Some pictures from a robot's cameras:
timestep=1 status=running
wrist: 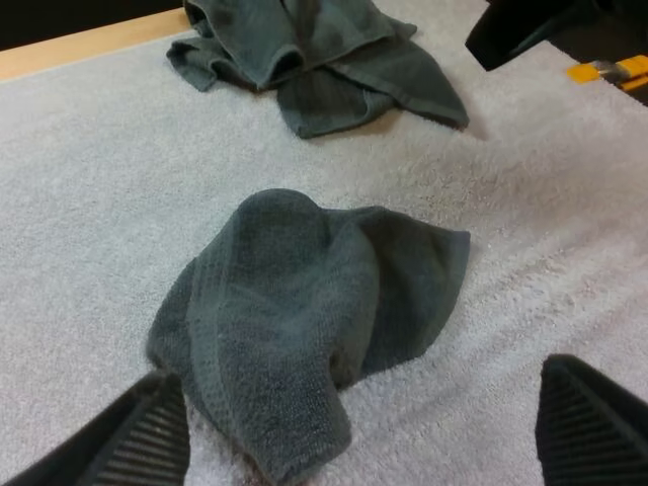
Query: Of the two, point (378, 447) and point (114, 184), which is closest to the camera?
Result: point (378, 447)
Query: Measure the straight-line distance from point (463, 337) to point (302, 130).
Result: 24.7 centimetres
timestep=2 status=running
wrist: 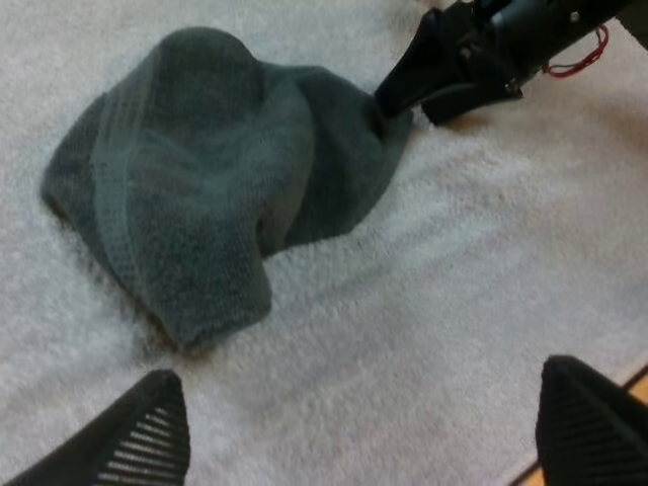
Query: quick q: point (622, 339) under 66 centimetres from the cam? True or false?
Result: true
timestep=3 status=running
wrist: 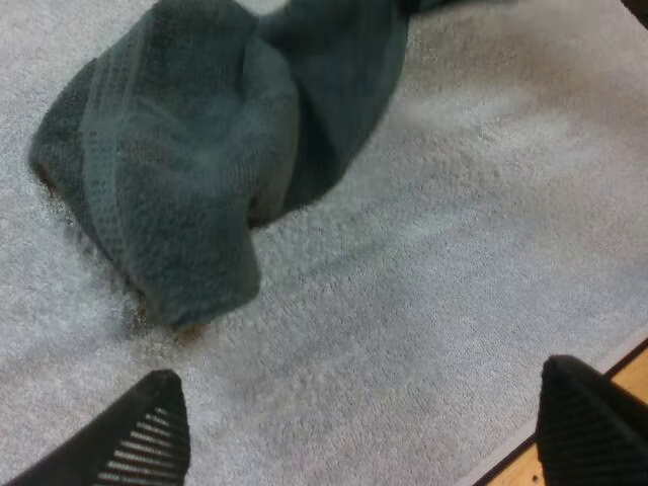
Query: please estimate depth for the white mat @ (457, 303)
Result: 40.7 centimetres
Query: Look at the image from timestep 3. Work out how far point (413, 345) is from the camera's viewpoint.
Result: 38.4 centimetres
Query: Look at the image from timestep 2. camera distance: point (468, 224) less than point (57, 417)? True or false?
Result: false
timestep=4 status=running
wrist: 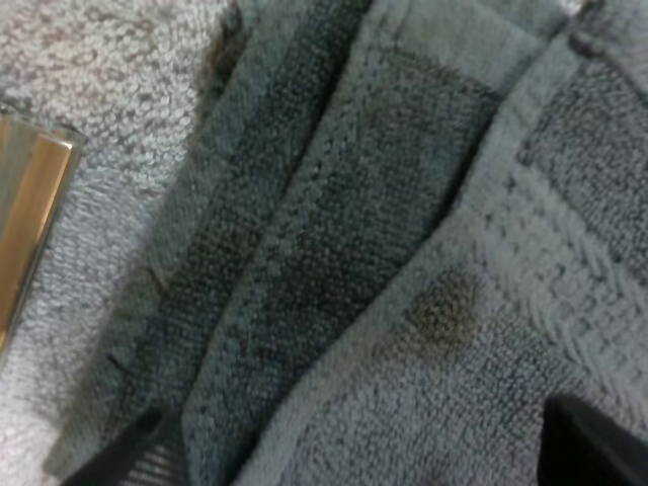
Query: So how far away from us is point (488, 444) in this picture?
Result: 15.5 centimetres
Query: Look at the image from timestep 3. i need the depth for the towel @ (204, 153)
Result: 37.0 centimetres
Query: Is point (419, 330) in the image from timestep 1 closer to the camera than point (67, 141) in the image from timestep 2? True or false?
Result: false
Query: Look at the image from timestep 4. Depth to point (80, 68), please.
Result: 12.5 centimetres
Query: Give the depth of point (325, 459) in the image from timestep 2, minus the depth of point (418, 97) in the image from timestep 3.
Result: -13.4 centimetres
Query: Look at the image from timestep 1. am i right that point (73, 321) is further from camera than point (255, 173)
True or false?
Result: false
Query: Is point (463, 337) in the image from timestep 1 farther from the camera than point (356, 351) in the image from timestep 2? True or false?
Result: true
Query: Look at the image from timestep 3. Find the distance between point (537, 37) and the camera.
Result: 55.7 centimetres
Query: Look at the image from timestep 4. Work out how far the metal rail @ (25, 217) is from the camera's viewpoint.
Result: 12.9 centimetres
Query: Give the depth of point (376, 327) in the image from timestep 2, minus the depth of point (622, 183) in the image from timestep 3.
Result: -11.8 centimetres
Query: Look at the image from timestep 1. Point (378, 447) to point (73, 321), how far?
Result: 22.5 centimetres
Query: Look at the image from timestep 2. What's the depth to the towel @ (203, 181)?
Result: 37.3 centimetres
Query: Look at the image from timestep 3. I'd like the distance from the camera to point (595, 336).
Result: 43.1 centimetres
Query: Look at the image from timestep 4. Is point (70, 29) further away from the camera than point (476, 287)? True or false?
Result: false
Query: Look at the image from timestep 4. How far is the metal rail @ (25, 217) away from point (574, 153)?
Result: 12.2 centimetres
